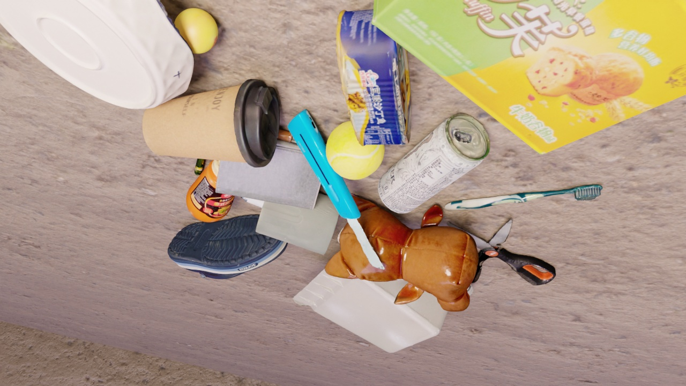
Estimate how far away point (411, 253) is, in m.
0.606
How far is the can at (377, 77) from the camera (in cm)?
44.8
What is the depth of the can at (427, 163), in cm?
55.7
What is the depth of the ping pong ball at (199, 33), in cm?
45.8
